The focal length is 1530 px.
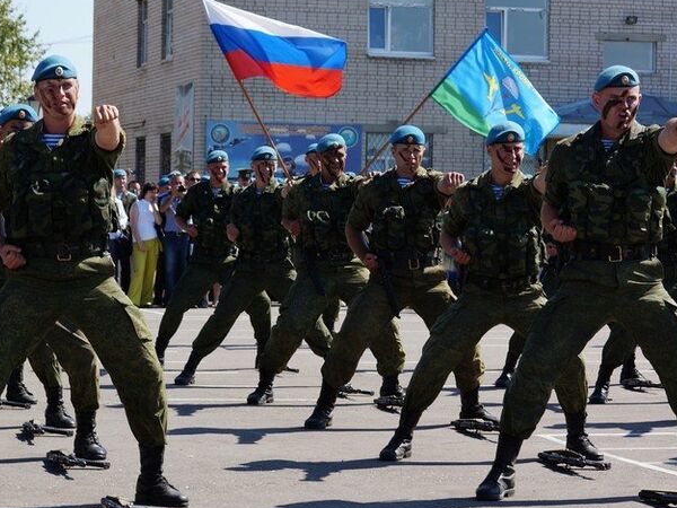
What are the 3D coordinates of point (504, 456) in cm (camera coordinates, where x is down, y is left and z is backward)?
(109, -90, -825)

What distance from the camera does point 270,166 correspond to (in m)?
14.2

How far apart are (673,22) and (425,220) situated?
23.7 meters

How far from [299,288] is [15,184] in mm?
4783

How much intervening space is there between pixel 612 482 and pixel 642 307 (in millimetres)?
1293

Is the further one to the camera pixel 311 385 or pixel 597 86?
pixel 311 385

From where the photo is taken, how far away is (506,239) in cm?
953

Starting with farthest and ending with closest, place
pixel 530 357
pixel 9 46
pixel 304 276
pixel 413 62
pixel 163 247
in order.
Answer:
pixel 9 46
pixel 413 62
pixel 163 247
pixel 304 276
pixel 530 357

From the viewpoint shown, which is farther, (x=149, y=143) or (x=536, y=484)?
(x=149, y=143)

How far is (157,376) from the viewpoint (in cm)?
767

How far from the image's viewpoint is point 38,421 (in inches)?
441

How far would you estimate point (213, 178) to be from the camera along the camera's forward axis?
49.5ft

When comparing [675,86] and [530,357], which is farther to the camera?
[675,86]

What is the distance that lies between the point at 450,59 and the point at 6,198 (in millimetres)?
24382

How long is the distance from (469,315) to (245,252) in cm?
470

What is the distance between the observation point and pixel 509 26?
32216 millimetres

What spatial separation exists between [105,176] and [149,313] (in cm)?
1519

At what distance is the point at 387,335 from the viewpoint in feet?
39.7

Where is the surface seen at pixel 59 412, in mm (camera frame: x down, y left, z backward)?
(1107, 1949, -10721)

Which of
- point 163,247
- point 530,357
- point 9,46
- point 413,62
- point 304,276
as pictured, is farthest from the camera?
point 9,46

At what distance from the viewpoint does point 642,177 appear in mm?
8104

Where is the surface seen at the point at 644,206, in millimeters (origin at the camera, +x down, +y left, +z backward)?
(-253, -1617, -8064)

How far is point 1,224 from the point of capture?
26.3 feet
